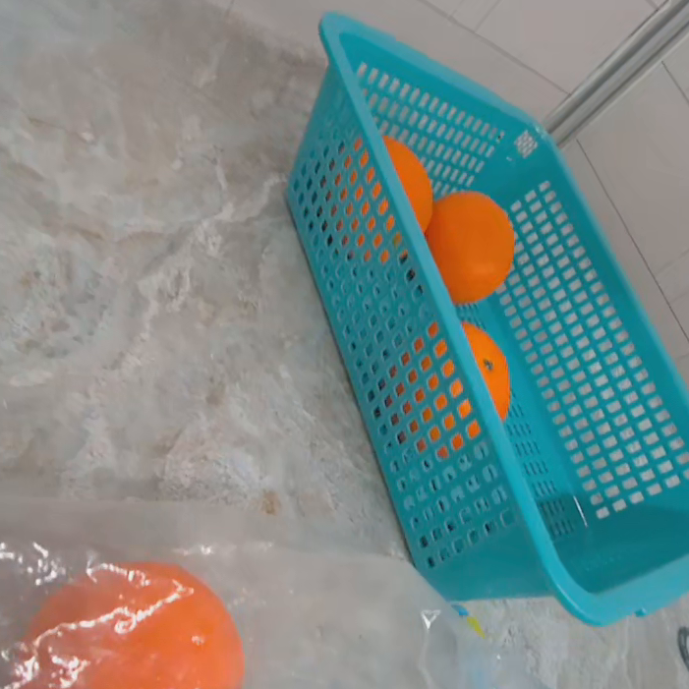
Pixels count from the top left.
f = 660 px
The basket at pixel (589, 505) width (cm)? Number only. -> 32.5
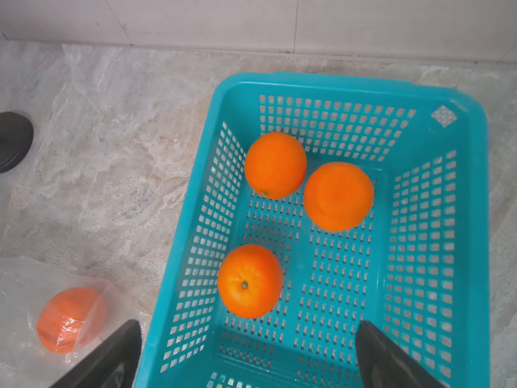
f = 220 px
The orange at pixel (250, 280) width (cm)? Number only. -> 7.4
